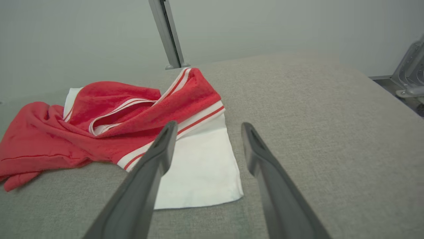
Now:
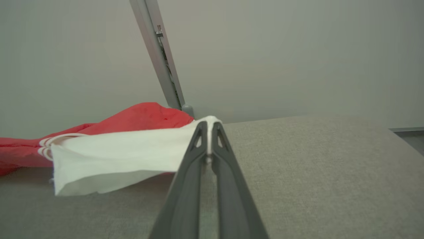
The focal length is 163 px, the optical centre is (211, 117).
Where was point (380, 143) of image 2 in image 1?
[323, 57]
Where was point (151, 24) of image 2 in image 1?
out of view
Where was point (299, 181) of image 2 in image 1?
[266, 74]
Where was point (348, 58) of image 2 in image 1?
[316, 16]
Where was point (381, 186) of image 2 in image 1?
[316, 73]
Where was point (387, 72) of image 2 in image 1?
[348, 28]
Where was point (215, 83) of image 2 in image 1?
[209, 42]
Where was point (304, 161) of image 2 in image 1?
[271, 67]
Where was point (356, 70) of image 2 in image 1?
[323, 28]
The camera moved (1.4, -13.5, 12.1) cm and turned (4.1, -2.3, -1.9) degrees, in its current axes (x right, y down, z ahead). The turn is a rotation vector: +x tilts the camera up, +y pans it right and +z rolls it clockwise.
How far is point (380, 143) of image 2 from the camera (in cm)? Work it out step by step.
In image 1: (323, 57)
Lens distortion: too large to triangulate
Estimated depth ≈ 22.7 cm
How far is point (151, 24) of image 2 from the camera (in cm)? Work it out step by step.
In image 1: out of view, so can't triangulate
Estimated depth ≈ 42.6 cm
